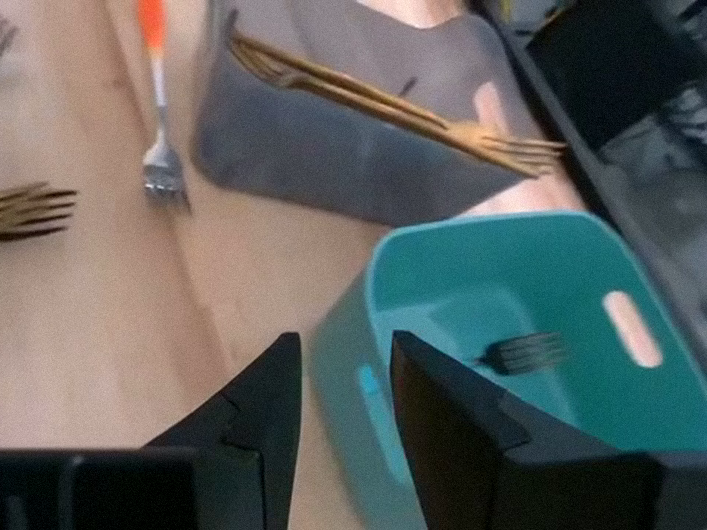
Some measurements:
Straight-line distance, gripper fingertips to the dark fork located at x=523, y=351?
24 cm
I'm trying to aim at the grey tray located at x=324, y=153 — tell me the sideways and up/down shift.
Left 0 cm, up 2 cm
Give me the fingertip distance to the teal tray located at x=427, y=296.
20 cm
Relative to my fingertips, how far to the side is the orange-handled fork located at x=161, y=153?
Left 9 cm
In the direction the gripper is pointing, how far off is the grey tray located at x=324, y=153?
16 cm
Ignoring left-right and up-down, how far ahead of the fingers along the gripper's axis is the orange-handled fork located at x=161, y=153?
17 cm
